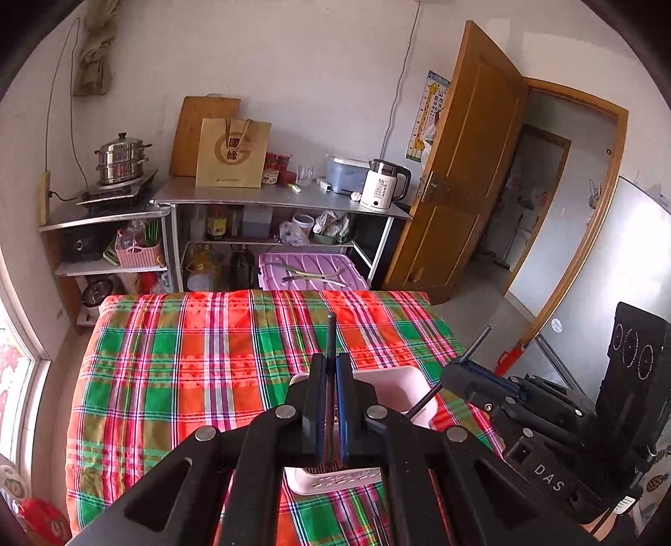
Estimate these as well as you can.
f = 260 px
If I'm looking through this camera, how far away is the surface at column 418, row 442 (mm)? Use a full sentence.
The camera sees the surface at column 418, row 442 at a depth of 64 millimeters.
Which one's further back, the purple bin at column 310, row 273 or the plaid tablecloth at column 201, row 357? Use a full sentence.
Comparing the plaid tablecloth at column 201, row 357 and the purple bin at column 310, row 273, the more distant object is the purple bin.
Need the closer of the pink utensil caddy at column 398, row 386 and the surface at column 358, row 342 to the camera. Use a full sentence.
Of the pink utensil caddy at column 398, row 386 and the surface at column 358, row 342, nearest the camera position is the pink utensil caddy at column 398, row 386.
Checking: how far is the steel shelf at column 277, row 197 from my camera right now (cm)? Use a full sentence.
In camera coordinates, the steel shelf at column 277, row 197 has a depth of 104.7 centimeters.
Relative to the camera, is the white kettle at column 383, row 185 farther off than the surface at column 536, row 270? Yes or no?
no
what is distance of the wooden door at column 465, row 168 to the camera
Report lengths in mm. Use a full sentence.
The z-distance from the camera to the wooden door at column 465, row 168 is 1195 millimeters.
